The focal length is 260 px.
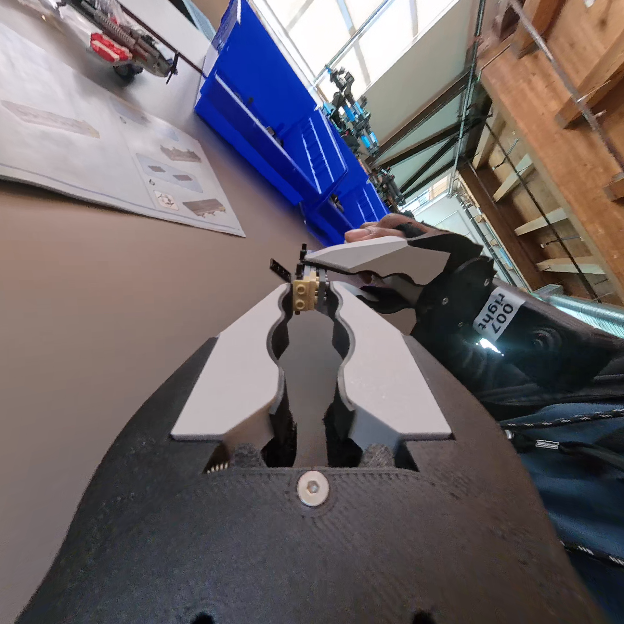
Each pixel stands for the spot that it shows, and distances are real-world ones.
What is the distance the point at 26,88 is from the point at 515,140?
6782 millimetres

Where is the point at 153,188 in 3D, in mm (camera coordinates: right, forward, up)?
(-126, 208, 98)

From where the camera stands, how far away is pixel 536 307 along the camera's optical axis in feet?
0.57

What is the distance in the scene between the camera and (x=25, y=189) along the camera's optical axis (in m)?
0.14

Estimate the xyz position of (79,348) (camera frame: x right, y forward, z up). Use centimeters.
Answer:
(-10.8, 12.2, -1.7)

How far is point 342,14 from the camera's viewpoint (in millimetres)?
2726

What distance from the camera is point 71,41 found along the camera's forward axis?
0.697ft

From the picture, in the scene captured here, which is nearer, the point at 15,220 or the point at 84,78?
the point at 15,220

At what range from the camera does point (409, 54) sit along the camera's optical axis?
3.58 m

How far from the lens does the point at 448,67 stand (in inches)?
163.76

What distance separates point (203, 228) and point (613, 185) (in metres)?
5.30

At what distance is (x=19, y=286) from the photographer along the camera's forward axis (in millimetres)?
116

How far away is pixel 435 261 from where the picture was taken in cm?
18.0

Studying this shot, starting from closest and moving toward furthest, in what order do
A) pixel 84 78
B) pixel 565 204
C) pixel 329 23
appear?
pixel 84 78
pixel 329 23
pixel 565 204

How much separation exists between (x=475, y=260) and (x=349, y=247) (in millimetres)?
104

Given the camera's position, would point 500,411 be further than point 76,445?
Yes

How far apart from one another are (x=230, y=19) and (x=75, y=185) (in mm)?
355

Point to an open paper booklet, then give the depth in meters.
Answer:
(101, 152), 0.183 meters
